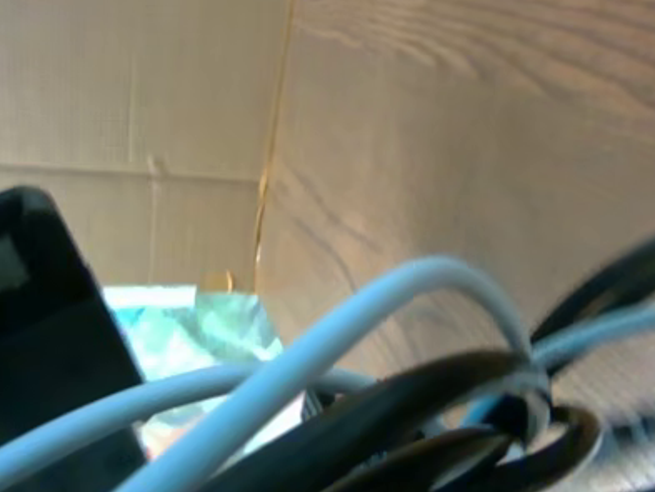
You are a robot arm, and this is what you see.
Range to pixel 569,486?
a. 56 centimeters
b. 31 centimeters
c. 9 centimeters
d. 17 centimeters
b
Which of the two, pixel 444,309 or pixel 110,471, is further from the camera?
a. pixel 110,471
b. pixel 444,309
b
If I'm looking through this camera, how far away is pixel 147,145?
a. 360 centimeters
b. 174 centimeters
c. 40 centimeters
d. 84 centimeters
d
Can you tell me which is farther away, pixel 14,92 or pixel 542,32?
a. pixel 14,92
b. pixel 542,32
a
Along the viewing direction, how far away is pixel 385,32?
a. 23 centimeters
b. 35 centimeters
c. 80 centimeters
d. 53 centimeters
d
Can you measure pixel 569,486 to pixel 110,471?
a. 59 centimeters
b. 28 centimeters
b
